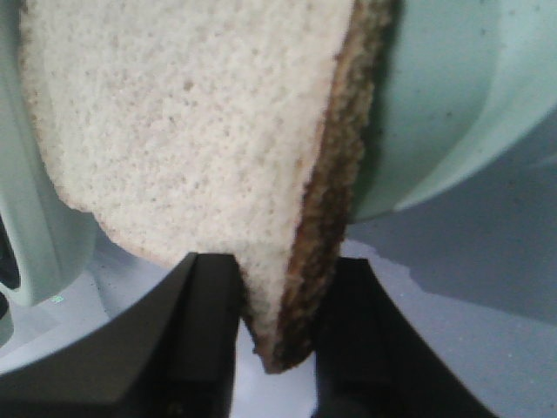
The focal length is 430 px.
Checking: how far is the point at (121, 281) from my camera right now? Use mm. 263 millimetres.
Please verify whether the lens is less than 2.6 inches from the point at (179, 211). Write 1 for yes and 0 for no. 0
